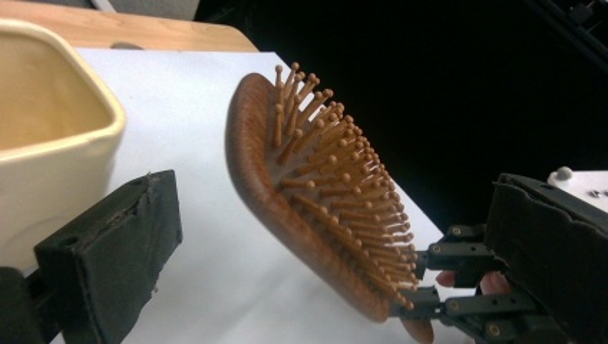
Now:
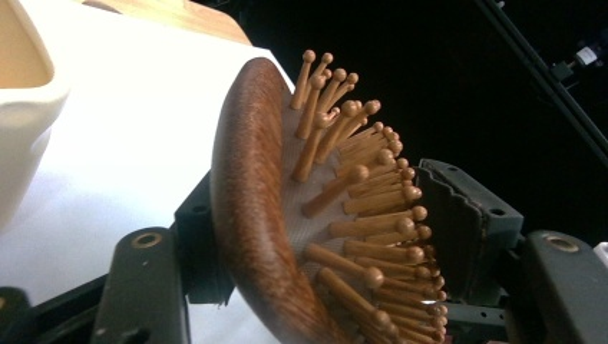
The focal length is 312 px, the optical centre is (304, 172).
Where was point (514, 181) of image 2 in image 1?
[544, 137]
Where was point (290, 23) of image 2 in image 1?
[294, 18]
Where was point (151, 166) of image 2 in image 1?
[186, 173]
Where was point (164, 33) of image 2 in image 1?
[179, 58]
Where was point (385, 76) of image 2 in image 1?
[394, 53]
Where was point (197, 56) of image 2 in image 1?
[210, 72]
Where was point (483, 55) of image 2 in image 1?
[493, 13]
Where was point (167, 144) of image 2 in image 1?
[196, 152]
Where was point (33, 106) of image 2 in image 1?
[106, 140]
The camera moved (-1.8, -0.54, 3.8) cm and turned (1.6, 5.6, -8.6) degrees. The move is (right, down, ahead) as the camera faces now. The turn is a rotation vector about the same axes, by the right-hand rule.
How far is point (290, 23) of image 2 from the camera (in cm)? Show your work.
In image 1: (294, 18)
Lens distortion: small
Without the rotation = (294, 18) rotated by (-1.6, -5.6, 8.6) degrees = (286, 26)
Parallax in x = 286 - 290 = -4 px, too small to triangulate
Depth by eye: about 136.5 cm
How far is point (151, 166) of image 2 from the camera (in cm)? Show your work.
In image 1: (186, 173)
Lens distortion: small
Without the rotation = (186, 173) rotated by (-1.6, -5.6, 8.6) degrees = (150, 161)
Parallax in y = 161 - 166 = -5 px, too small to triangulate
Depth by eye: about 23.8 cm
